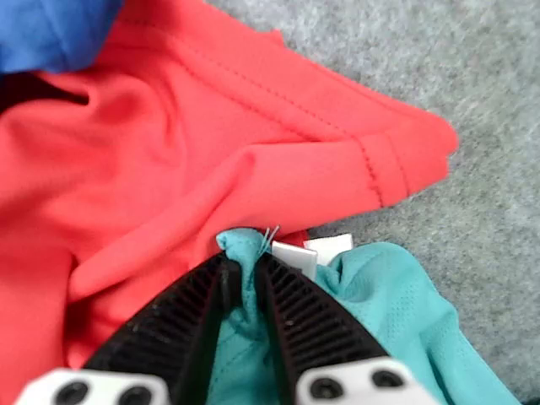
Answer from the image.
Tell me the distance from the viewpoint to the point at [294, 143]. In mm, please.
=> 114 mm from the camera.
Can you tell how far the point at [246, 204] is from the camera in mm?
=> Looks like 115 mm.
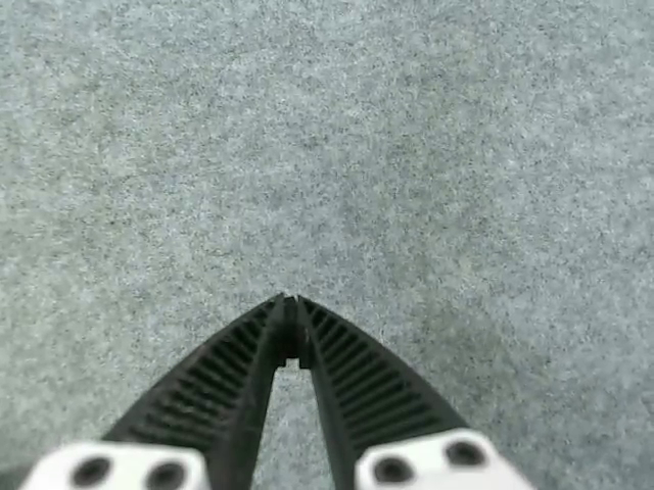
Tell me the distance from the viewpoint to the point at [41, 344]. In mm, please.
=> 186 mm from the camera.
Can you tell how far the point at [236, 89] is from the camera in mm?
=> Looks like 214 mm.
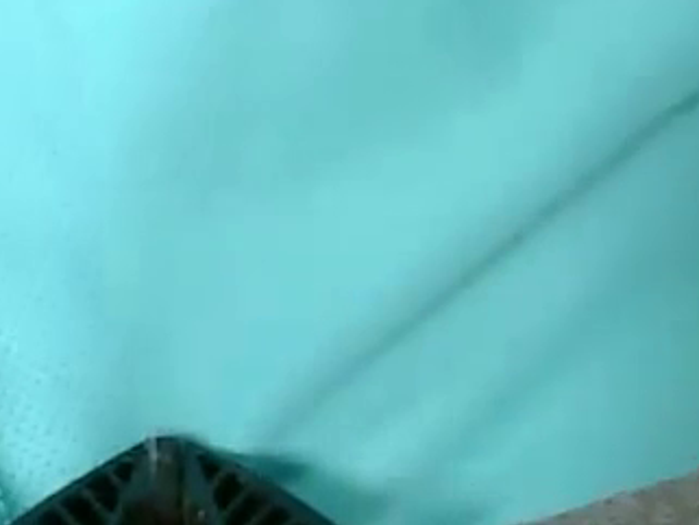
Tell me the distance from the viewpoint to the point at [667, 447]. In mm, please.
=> 132 mm from the camera.
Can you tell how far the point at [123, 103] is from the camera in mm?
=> Looks like 117 mm.
